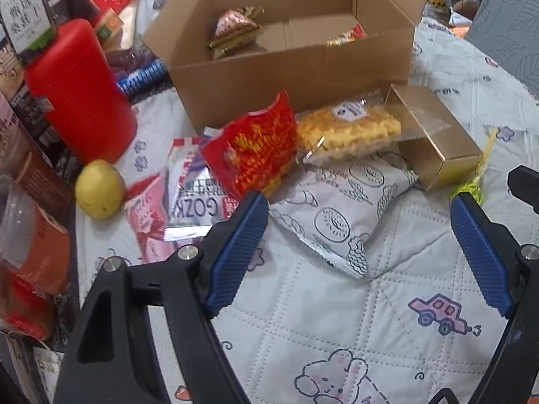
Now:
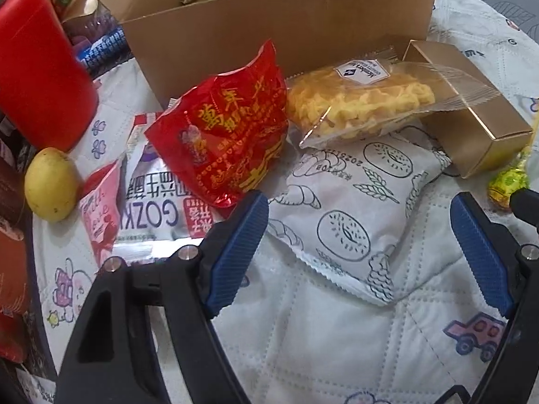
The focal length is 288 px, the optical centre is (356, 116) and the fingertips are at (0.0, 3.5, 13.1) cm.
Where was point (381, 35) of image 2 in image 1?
[370, 80]
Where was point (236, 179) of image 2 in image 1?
[259, 186]
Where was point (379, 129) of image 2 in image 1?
[357, 152]
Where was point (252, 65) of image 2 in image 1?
[271, 108]
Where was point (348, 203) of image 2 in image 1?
[336, 202]
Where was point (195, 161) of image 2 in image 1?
[232, 172]
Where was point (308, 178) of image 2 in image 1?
[310, 186]
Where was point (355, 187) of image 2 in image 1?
[341, 192]
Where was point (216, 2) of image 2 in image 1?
[243, 59]
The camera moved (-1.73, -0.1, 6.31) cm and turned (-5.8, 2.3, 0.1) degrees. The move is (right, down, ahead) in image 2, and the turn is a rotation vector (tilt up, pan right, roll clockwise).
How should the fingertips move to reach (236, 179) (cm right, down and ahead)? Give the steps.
Match in image 1: (259, 186)
Lens distortion: noticeable, but triangulation still works here
With the camera's turn undone = (259, 186) rotated by (5.8, -2.3, -0.1) degrees = (248, 157)
Shift in y = 157 − 179 = -22 px
Pixels from centre = 157 − 116 = 41 px
Depth = (focal length × move down − pixels from centre × move ahead) ÷ shift = (288 × (-0.1) − 41 × 6.31) ÷ (-22) = (-28.8 − 258.71) ÷ (-22) = -287.51 ÷ (-22) = 13.1 cm
Right of the camera ≈ -5.9 cm
Down from the camera ≈ 3.1 cm
From the fingertips = (right, down, depth) − fingertips = (-5.9, 3.1, 13.1) − (0.0, 3.5, 13.1) = (-5.9, -0.4, 0.0) cm
Between the fingers? no
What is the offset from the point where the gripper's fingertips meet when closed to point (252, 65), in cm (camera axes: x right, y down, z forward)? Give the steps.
Match in image 1: (271, 108)
Lens distortion: too large to triangulate
Estimated depth ≈ 13.2 cm
Right of the camera ≈ -5.1 cm
Down from the camera ≈ -2.5 cm
From the fingertips = (right, down, depth) − fingertips = (-5.1, -2.5, 13.2) − (0.0, 3.5, 13.1) = (-5.1, -6.0, 0.1) cm
Between the fingers? no
